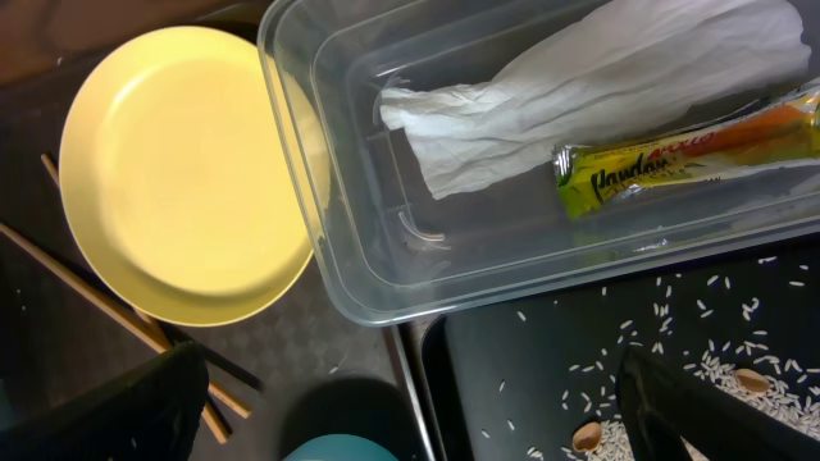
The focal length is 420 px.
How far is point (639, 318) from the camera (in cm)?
24.2
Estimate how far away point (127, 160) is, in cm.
28.2
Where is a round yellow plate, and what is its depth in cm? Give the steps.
Location: (186, 223)
Endpoints: (135, 38), (214, 324)
Apparent size = √((214 − 135)² + (324 − 38)²) = 297 px
Physical size ≈ 18.5 cm
Depth = focal length × physical size ÷ apparent size = 420 × 18.5 ÷ 297 = 26.2 cm
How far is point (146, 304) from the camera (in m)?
0.276
